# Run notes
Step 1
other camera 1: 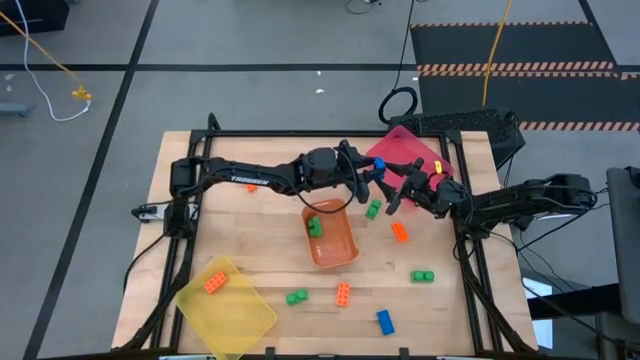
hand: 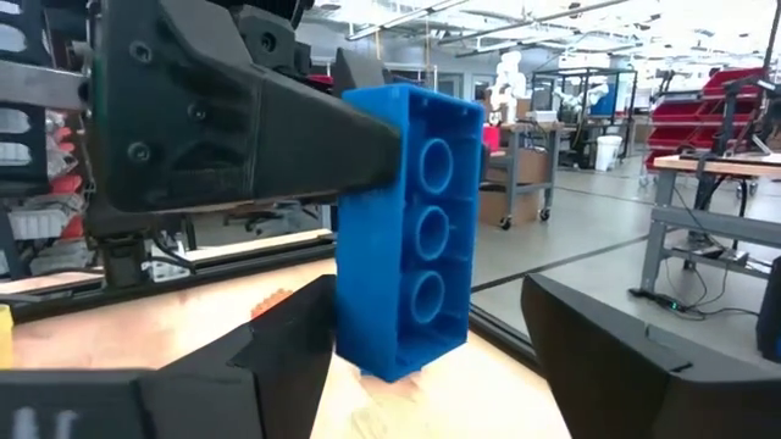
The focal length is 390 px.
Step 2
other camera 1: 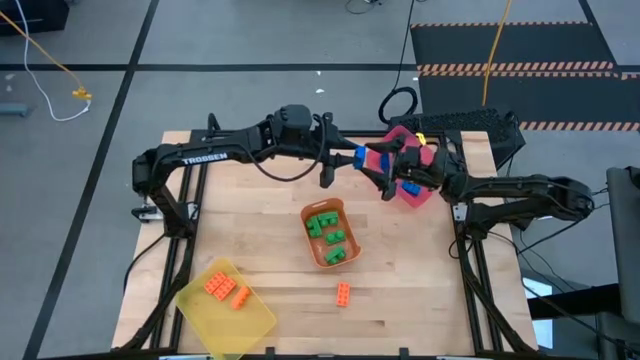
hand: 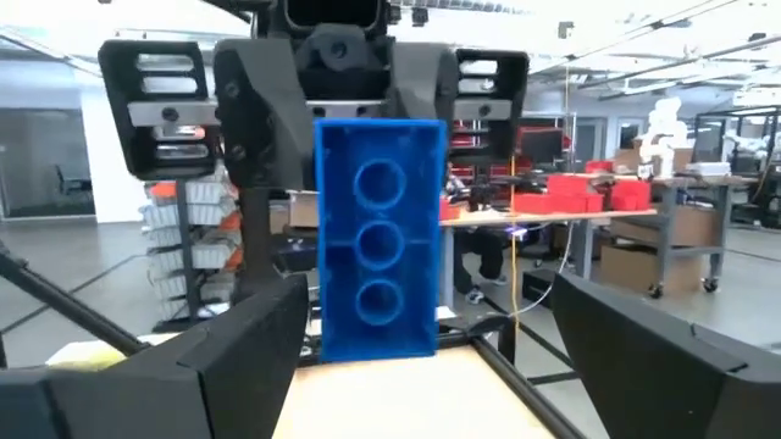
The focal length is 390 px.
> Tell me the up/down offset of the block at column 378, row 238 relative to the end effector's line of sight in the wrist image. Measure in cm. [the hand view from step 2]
up: 1.3
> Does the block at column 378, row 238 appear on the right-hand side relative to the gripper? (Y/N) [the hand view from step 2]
N
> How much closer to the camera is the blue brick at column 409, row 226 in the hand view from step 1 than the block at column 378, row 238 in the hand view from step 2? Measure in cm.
2.4
